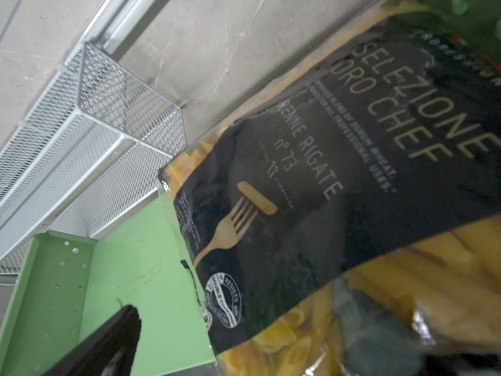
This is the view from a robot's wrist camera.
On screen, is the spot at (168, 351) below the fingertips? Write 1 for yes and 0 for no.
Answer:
1
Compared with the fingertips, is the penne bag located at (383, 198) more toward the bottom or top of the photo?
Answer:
top
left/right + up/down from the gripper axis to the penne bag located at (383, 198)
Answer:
right by 56 millimetres, up by 41 millimetres
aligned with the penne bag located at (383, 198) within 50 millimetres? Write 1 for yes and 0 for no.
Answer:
0
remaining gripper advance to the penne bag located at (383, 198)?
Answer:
~20 millimetres
